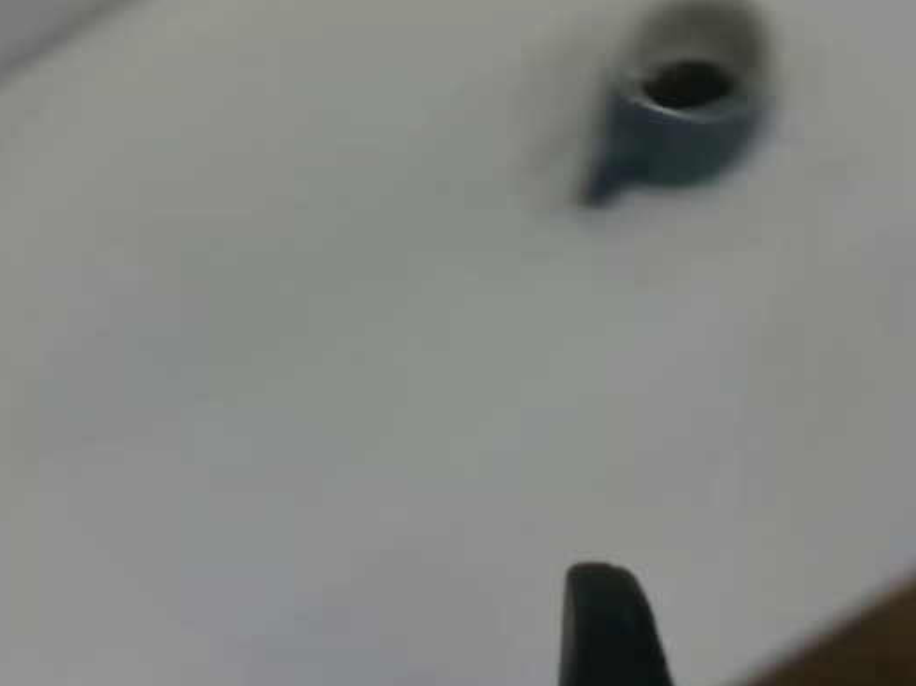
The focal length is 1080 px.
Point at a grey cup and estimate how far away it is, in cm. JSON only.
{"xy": [688, 85], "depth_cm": 59.8}
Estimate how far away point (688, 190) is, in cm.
62.7
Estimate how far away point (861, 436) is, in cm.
58.1
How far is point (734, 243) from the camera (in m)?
0.62
